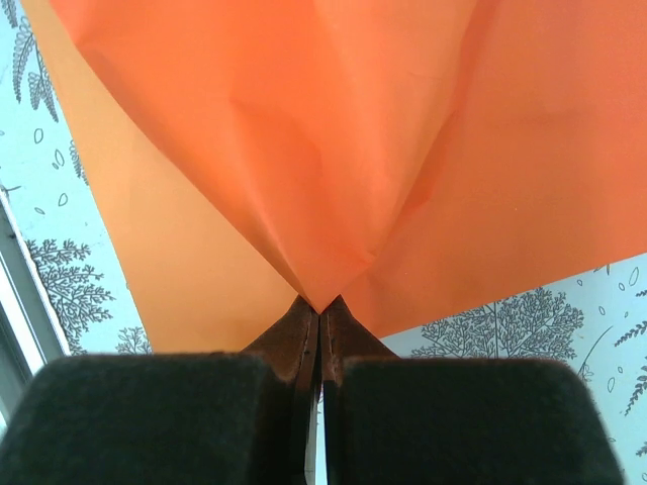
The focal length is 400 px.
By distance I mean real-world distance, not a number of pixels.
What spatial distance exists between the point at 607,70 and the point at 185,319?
0.209m

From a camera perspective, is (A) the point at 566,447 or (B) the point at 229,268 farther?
(B) the point at 229,268

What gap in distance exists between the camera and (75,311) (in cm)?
16.2

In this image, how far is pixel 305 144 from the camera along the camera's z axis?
150mm

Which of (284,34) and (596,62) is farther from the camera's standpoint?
(596,62)

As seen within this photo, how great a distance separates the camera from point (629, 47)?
0.170m

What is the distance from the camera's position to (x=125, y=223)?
15.3 centimetres

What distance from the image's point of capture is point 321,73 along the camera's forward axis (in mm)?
147

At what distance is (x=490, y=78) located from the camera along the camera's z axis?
6.47 inches

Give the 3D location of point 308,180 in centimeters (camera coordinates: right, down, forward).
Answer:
(-0.6, -2.3, 15.0)

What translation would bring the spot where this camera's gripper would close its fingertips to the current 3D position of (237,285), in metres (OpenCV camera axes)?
(-0.034, -0.001, 0.012)

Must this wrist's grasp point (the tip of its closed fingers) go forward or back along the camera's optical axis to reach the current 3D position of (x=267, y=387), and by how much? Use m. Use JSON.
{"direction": "back", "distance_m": 0.112}

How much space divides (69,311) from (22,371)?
0.110 ft

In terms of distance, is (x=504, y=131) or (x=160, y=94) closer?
(x=160, y=94)

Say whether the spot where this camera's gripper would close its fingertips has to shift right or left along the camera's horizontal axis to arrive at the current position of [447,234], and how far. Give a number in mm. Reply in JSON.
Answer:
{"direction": "right", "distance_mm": 54}

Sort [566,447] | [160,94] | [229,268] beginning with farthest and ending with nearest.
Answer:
[229,268] > [160,94] > [566,447]

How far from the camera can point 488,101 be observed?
0.166m

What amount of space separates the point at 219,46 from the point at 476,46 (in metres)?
0.101

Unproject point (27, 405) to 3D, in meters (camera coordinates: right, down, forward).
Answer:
(-0.024, 0.013, 0.032)

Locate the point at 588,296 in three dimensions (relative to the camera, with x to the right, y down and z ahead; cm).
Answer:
(13.2, 2.8, 19.8)

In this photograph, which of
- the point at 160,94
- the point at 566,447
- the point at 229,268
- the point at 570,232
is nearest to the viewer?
the point at 566,447

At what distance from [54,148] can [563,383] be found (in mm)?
176

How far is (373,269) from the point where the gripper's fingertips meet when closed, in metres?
0.030

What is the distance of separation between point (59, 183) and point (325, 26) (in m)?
0.117

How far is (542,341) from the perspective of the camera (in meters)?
0.199

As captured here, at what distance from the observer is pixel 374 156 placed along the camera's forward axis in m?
0.154

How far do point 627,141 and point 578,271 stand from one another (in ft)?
0.205
